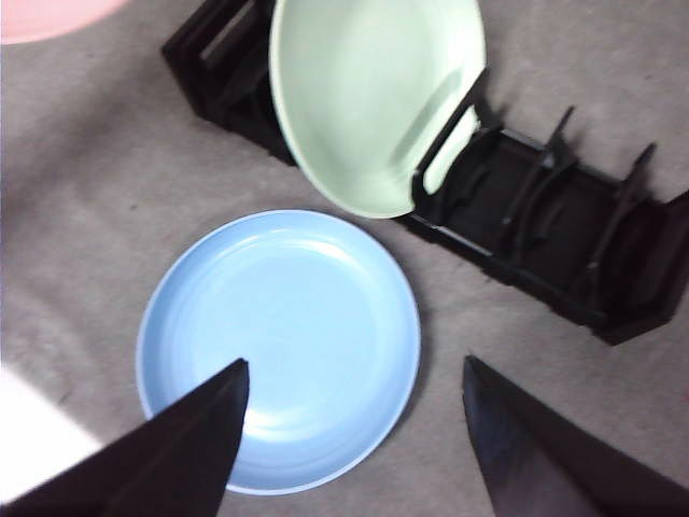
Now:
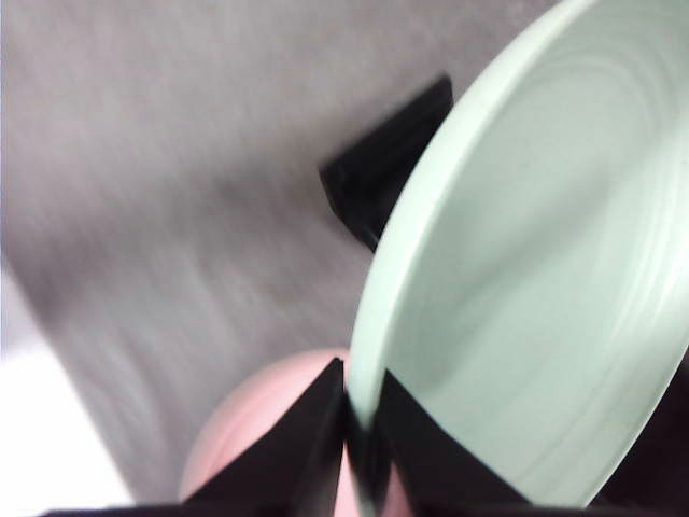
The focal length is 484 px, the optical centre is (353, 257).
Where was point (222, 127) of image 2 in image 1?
[72, 77]
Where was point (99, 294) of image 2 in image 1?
out of view
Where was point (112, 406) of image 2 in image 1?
[28, 341]
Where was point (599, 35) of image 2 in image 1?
out of view
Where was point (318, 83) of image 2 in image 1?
[152, 19]
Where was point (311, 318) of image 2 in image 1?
[201, 206]
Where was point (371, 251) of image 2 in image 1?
[239, 134]
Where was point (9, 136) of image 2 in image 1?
out of view
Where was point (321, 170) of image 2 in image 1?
[163, 54]
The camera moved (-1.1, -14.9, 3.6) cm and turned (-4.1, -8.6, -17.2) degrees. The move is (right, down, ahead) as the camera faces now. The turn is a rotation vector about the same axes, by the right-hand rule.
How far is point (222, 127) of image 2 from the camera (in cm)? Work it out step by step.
Same point in image 1: (72, 77)
Lens distortion: small
Without the rotation = (72, 77) rotated by (4.1, 8.6, 17.2) degrees = (220, -13)
Disparity in y = -13 - 127 = -140 px
Pixels from centre = -13 - 257 = -270 px
Depth = (focal length × move down - pixels from centre × move ahead) / disparity = (484 × (-14.9) - (-270) × 3.6) / (-140) = (-7211.6 - (-972)) / (-140) = -6239.6 / (-140) = 44.6 cm
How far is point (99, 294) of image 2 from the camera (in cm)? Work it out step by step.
Same point in image 1: out of view, so can't triangulate
Depth by eye ≈ 41.2 cm
